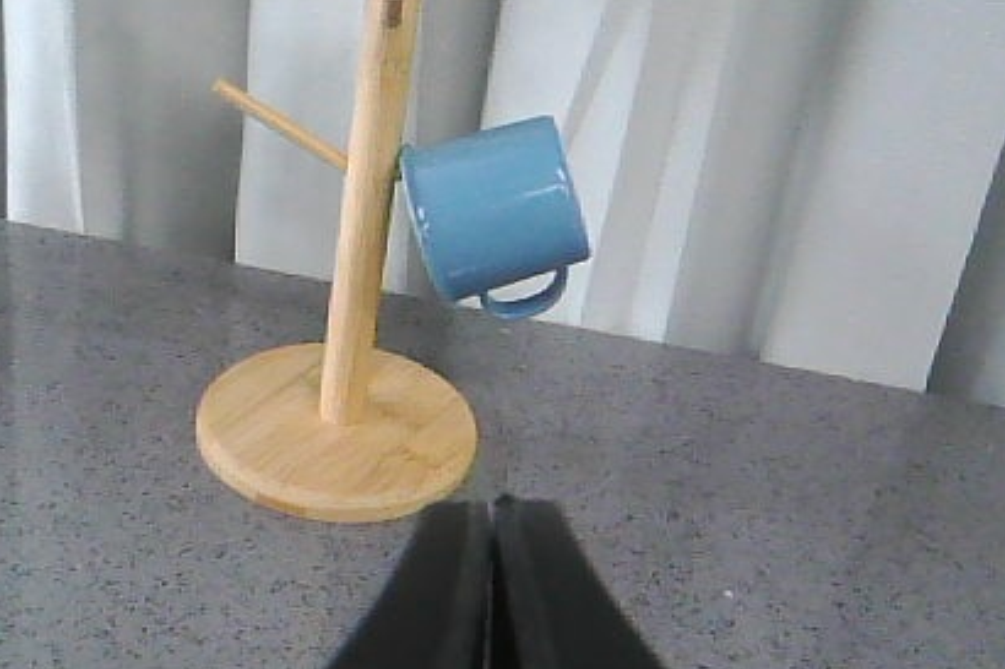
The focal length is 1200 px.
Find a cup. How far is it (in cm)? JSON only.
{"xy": [491, 197], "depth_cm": 49.0}
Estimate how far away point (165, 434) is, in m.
0.55
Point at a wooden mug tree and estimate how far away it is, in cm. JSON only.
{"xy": [334, 430], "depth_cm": 55.5}
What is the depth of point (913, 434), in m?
0.65
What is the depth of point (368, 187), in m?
0.51
